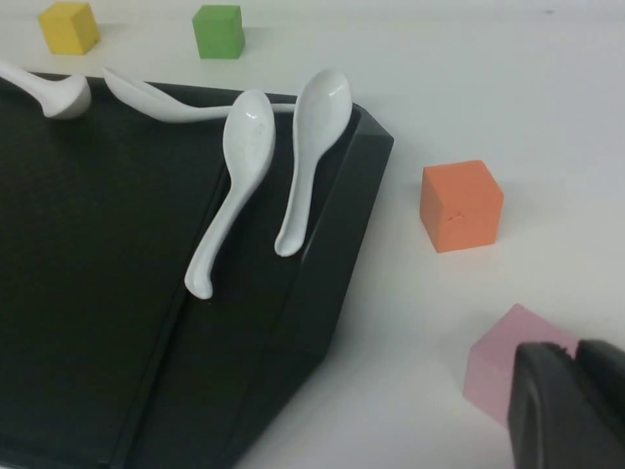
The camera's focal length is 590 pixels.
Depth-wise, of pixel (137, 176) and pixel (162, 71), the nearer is pixel (137, 176).
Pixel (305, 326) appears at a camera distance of 26.0 centimetres.
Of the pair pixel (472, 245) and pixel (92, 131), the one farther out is pixel (92, 131).
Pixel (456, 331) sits 27.6 centimetres from the camera.
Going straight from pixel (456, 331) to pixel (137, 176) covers 22.4 centimetres.
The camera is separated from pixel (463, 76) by 45.4 centimetres.
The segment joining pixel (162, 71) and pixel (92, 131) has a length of 10.0 centimetres.
